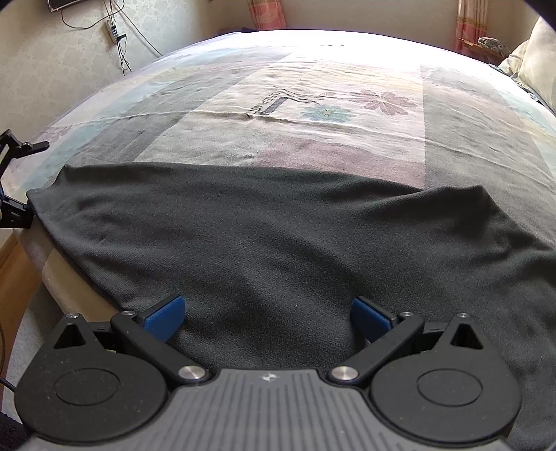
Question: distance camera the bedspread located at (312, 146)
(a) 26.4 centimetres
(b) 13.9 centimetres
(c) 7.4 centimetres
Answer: a

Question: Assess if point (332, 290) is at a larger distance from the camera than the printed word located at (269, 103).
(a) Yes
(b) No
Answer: b

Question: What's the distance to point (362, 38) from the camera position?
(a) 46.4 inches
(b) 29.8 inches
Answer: b

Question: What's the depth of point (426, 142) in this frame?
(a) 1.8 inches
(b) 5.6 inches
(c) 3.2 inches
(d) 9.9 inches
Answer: d

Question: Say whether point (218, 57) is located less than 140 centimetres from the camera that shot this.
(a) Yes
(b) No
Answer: a

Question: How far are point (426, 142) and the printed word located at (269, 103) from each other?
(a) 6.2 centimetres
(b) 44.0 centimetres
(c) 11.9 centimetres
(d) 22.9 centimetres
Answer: d

